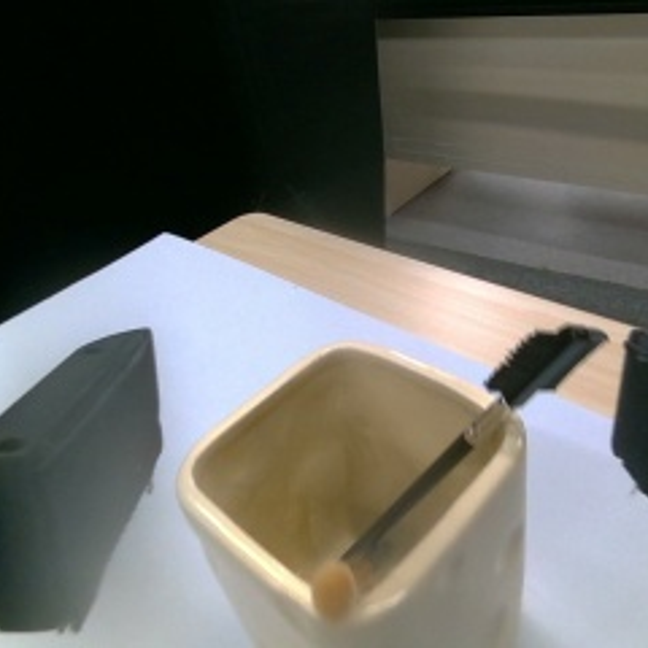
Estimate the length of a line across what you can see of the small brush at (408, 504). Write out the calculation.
Real span ≈ 8.6 cm
Opposite edges: (314, 605), (575, 328)
Apparent span = √((575 − 314)² + (605 − 328)²) = 381 px
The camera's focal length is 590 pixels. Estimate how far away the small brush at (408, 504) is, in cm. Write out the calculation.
Depth = focal length × real span / apparent span = 590 × 8.6 / 381 = 13.3 cm
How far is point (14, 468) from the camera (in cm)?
6.3
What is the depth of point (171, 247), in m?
0.540
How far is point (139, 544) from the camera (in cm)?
28.6
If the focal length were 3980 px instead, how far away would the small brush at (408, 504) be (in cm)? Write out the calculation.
Depth = focal length × real span / apparent span = 3980 × 8.6 / 381 = 89.8 cm
